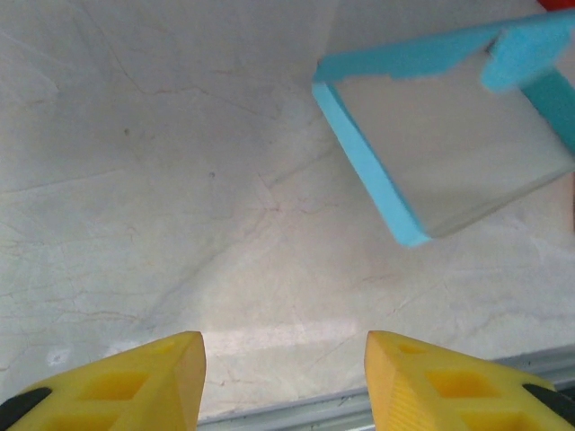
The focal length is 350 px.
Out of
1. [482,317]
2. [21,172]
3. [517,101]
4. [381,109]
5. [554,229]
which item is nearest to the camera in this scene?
[21,172]

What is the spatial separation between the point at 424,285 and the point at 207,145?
222 millimetres

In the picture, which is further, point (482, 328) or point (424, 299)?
point (482, 328)

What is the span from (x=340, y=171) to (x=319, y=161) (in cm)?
2.1

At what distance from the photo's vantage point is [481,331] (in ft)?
1.121

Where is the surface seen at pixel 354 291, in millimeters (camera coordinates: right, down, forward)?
(59, 61, 290)

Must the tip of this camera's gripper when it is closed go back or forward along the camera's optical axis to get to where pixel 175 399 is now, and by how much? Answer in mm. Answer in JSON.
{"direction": "back", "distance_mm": 22}

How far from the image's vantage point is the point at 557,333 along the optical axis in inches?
15.00

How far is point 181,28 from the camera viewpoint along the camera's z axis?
235 mm

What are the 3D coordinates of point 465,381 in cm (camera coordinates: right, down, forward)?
(3.7, 3.3, 7.0)

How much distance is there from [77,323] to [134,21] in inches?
7.73

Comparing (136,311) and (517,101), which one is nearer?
(136,311)

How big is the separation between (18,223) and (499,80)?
1.258 feet

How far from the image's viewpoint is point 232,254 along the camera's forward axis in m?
0.254

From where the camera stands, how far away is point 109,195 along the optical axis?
225 millimetres

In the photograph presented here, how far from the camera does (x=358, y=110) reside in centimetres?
26.3

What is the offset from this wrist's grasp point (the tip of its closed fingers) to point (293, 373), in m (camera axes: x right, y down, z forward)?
(0.008, 0.087, 0.182)

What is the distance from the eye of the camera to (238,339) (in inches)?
10.17

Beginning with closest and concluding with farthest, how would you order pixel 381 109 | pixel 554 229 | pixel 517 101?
pixel 381 109 → pixel 517 101 → pixel 554 229

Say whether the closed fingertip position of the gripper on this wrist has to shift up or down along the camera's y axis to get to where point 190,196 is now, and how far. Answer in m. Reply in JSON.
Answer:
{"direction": "up", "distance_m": 0.049}

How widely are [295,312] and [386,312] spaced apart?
85 mm

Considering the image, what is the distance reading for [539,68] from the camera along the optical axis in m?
0.301

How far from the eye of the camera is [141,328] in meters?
0.235

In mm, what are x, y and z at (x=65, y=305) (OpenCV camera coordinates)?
(-136, 56, 219)

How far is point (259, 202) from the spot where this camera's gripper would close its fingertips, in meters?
0.173

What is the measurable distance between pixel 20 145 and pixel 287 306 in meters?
0.205

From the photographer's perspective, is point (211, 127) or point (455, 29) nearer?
point (211, 127)
